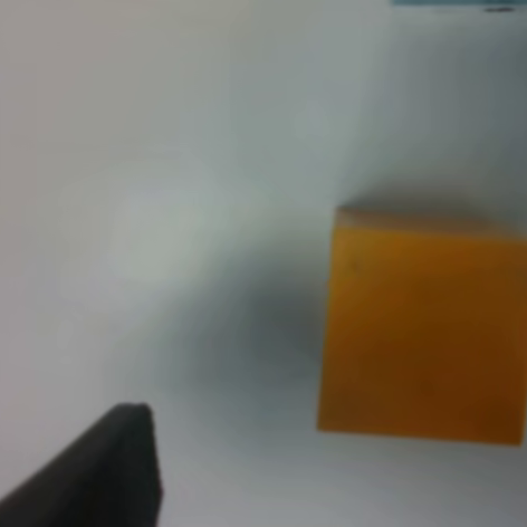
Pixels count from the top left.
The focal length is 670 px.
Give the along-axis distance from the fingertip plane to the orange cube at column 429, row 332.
0.6 in
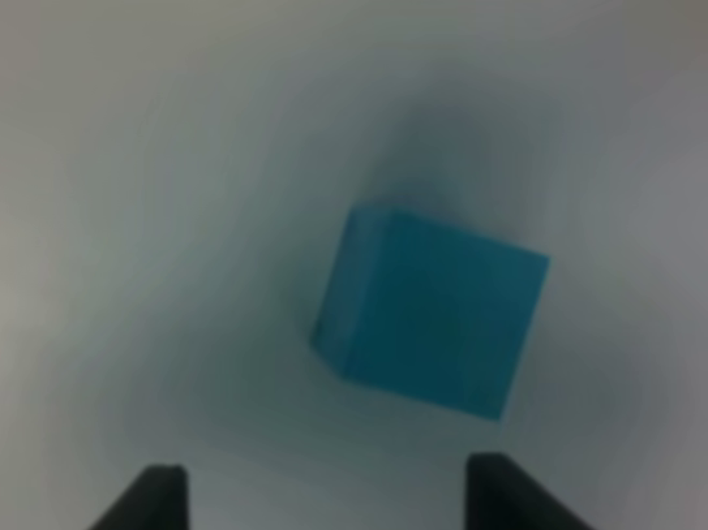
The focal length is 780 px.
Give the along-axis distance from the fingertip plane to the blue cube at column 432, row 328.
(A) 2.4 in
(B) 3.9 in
A
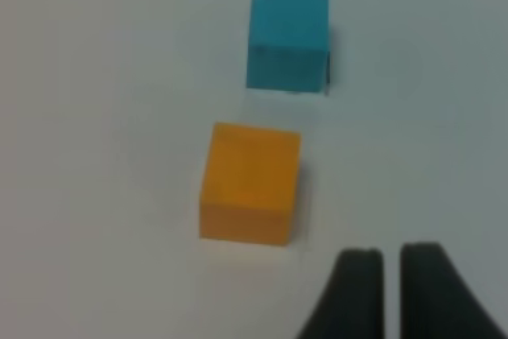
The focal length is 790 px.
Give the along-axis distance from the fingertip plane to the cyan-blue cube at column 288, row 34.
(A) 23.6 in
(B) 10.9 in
B
